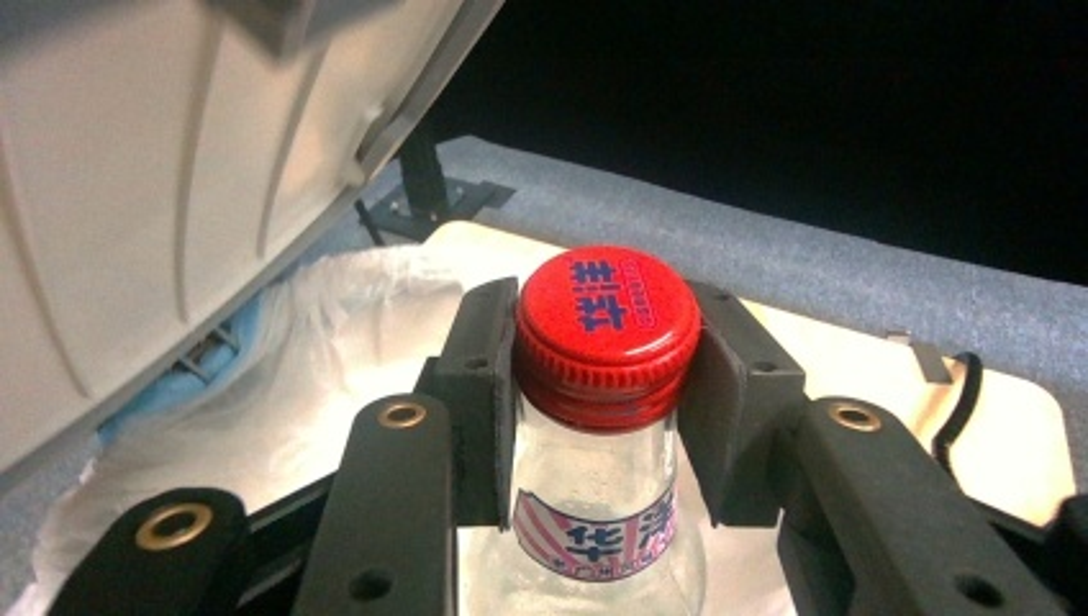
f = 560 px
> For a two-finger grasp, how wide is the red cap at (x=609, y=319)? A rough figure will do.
3 cm
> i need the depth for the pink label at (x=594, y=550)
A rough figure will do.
10 cm
